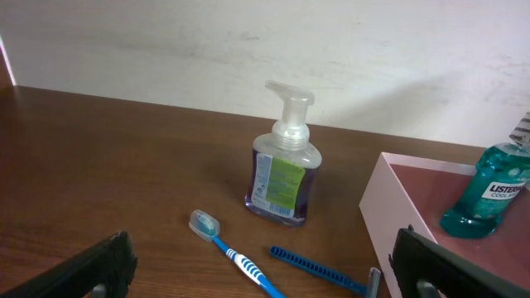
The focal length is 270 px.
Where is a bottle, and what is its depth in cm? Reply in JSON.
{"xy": [286, 156], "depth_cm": 29.2}
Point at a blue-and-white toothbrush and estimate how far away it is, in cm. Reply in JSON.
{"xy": [203, 223], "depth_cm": 30.1}
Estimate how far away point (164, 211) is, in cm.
33.4
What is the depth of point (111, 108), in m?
0.568
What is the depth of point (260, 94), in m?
0.605
